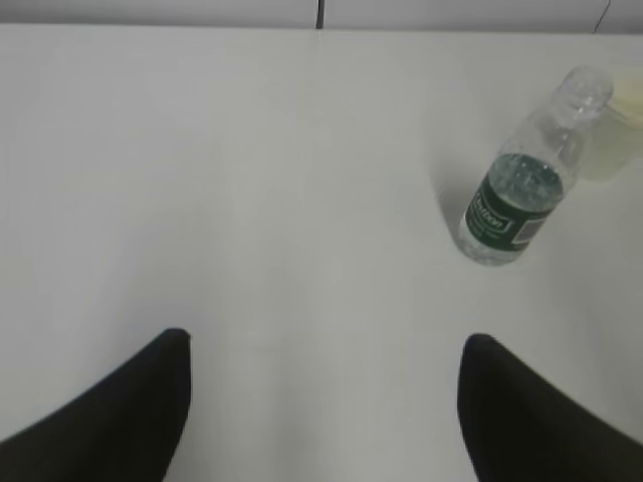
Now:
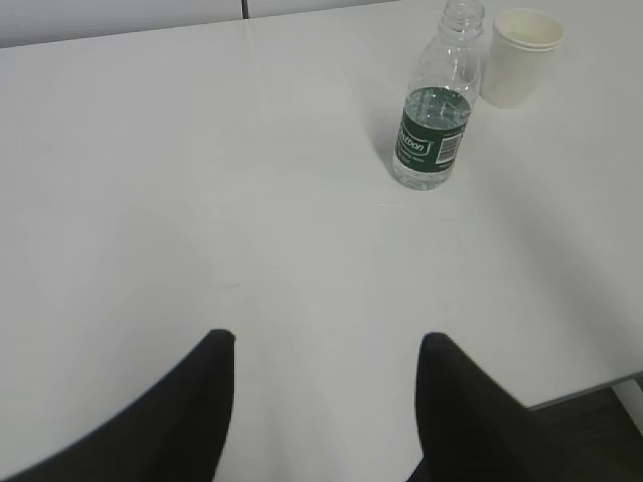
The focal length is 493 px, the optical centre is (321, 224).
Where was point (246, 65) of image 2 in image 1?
[312, 83]
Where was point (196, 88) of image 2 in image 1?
[255, 101]
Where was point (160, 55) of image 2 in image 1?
[223, 56]
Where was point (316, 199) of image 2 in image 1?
[367, 253]
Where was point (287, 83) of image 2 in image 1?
[353, 111]
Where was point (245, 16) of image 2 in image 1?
[318, 26]
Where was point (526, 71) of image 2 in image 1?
[625, 148]
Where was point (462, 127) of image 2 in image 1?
[550, 211]
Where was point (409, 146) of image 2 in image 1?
[485, 219]
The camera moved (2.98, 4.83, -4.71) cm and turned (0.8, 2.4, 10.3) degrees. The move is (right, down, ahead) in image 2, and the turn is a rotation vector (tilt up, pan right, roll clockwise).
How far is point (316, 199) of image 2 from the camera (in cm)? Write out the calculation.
Same point in image 1: (367, 253)
Lens distortion: small
With the camera's turn undone = (367, 253) rotated by (-0.8, -2.4, -10.3) degrees = (351, 253)
Parallax in y = 253 - 199 = 54 px
Pixels from centre = 253 - 224 = 29 px
Depth = (focal length * move down - pixels from centre * move ahead) / parallax = (493 * 4.83 - 29 * (-4.71)) / 54 = (2381.19 - (-136.59)) / 54 = 2517.78 / 54 = 46.6 cm
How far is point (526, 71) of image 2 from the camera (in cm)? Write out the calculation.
Same point in image 1: (625, 148)
Lens distortion: small
With the camera's turn undone = (625, 148) rotated by (-0.8, -2.4, -10.3) degrees = (579, 107)
Parallax in x = 579 - 526 = 53 px
Pixels from centre = 579 - 321 = 258 px
Depth = (focal length * move right - pixels from centre * move ahead) / parallax = (493 * 2.98 - 258 * (-4.71)) / 53 = (1469.14 - (-1215.18)) / 53 = 2684.32 / 53 = 50.6 cm
